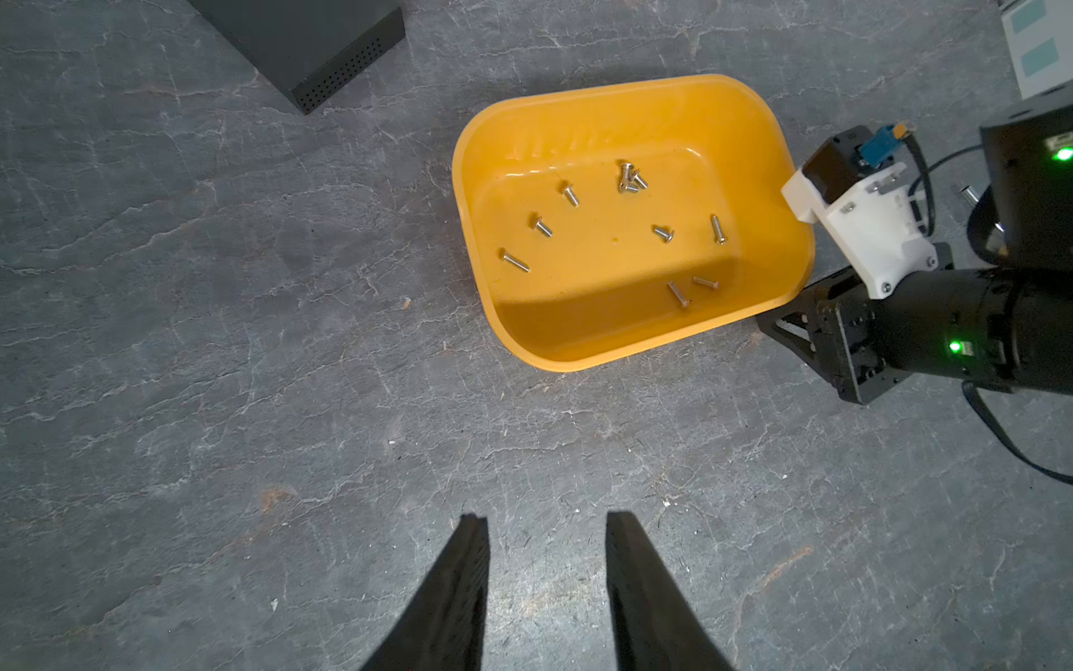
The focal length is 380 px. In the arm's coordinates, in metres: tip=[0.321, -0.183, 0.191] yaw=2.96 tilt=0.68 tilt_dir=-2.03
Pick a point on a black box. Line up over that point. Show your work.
Black box: at (311, 43)
Where the gripper would land: (485, 449)
Offset right in the picture ≈ -0.126 m
Offset up in the picture ≈ 0.254 m
Picture right, in the arm's axes = (cos(yaw), sin(yaw)) = (cos(2.96), sin(2.96)) = (-0.984, 0.181)
Picture up, in the arm's axes = (-sin(yaw), cos(yaw)) = (-0.181, -0.984)
Move = offset right × picture right + offset up × picture up = -0.126 × (-0.984, 0.181) + 0.254 × (-0.181, -0.984) = (0.078, -0.273) m
Target = tip + move = (0.321, -0.183) + (0.078, -0.273) = (0.399, -0.456) m
Length of the move = √(0.078² + (-0.273)²) = 0.284 m
Lined up before the move (within 0.02 m)? 0.284 ≥ 0.02, so no
